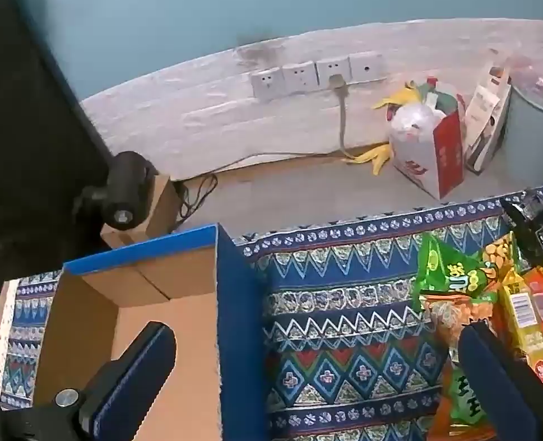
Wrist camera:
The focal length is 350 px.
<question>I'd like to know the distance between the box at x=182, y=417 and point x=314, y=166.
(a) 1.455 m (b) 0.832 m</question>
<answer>b</answer>
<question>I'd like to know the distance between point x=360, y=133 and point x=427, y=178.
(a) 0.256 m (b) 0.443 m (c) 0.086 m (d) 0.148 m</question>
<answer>a</answer>
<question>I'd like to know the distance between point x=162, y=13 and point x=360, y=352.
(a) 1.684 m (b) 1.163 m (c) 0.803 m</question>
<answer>c</answer>
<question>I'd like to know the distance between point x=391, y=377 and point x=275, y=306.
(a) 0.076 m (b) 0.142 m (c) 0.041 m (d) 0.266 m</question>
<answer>b</answer>
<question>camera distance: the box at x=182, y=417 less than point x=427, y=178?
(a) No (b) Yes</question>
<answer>b</answer>
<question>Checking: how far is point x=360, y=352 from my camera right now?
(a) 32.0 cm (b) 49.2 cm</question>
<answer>a</answer>
